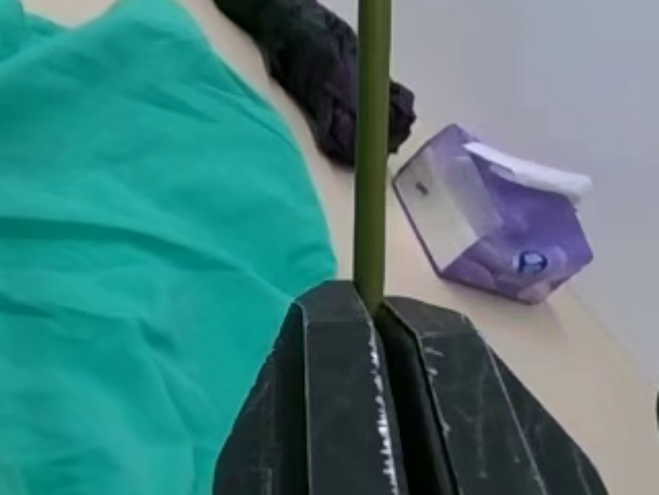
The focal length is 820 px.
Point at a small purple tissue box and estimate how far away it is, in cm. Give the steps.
Pixel: (489, 219)
Edges: (466, 282), (516, 160)
Span in pixels = sqrt((516 - 466)^2 + (282 - 160)^2) = 132 px
Actual span ≈ 8.4 cm
Distance = focal length * actual span / span in pixels = 820 * 8.4 / 132 = 52.2 cm
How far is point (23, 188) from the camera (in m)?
0.31
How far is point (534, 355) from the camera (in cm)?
54.0
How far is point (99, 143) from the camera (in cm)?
34.9
